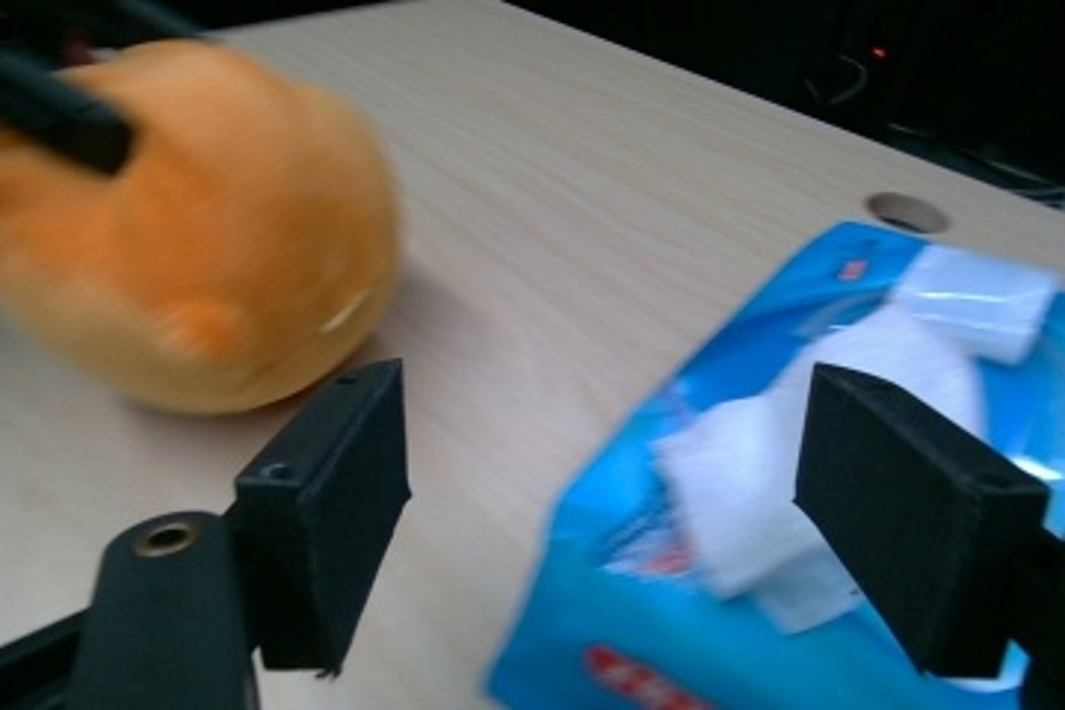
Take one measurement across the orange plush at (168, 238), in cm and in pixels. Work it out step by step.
Actual size ≈ 12.6 cm
Endpoints: (22, 324), (365, 125)
Apparent size = √((365 − 22)² + (324 − 125)²) = 397 px
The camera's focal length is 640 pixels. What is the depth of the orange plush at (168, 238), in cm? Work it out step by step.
Depth = focal length × actual size / apparent size = 640 × 12.6 / 397 = 20.3 cm
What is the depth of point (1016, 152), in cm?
187.7
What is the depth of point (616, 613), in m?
0.133
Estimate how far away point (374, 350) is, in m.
0.273
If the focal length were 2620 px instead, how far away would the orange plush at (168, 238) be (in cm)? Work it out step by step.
Depth = focal length × actual size / apparent size = 2620 × 12.6 / 397 = 83.2 cm
